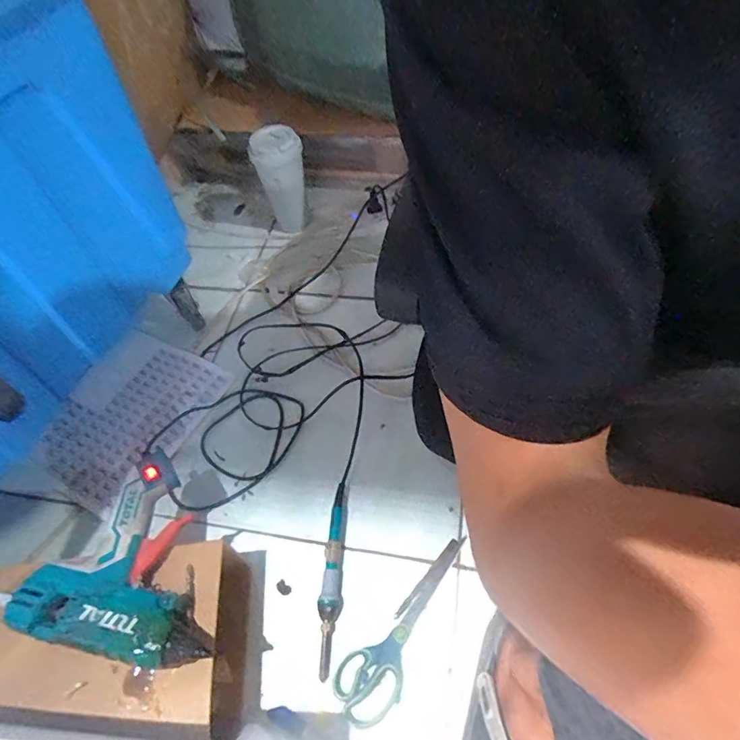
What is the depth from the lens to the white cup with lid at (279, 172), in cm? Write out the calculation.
Opposite edges: (279, 124), (284, 232)
Actual size across the view ≈ 19.1 cm
Apparent size = √((284 − 279)² + (232 − 124)²) = 108 px
Focal length ≈ 480 px
Distance = focal length × actual size / apparent size = 480 × 19.1 / 108 = 84.9 cm
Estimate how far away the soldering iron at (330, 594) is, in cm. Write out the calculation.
Opposite edges: (336, 492), (326, 679)
Actual size across the view ≈ 21.4 cm
Apparent size = √((336 − 326)² + (679 − 492)²) = 187 px
Distance = focal length × actual size / apparent size = 480 × 21.4 / 187 = 54.9 cm
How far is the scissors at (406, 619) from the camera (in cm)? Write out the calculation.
Opposite edges: (465, 540), (334, 692)
Actual size across the view ≈ 21.5 cm
Apparent size = √((465 − 334)² + (692 − 540)²) = 201 px
Distance = focal length × actual size / apparent size = 480 × 21.5 / 201 = 51.3 cm
